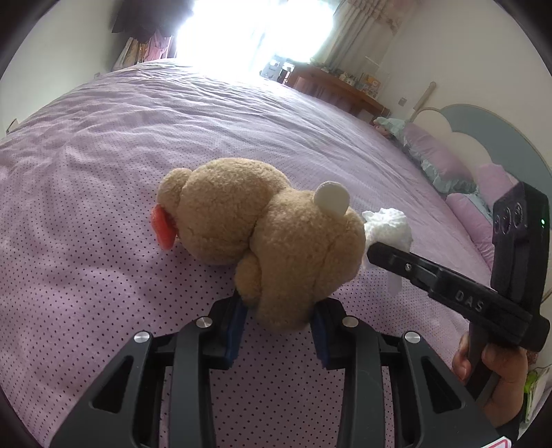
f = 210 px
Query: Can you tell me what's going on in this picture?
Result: A black gripper is closing around a tan plush toy on a bed with a dotted purple sheet, while a hand holds a black device marked ROBOTIS at the right.
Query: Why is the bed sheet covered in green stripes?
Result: It isn't striped green; the sheet is pale purple with small dark dots.
Query: In the actual world, the wooden desk seen at (334, 86) is how far from the spot at pixel (180, 246)? I need it in m.
Result: 2.058 meters
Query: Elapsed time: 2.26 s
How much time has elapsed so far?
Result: The elapsed time is 2.26 s.
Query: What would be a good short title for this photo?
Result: Gripper reaching for a plush toy
Query: So which is further, the brown teddy bear seen at (269, 241) or the wooden desk seen at (334, 86)?
Result: The wooden desk
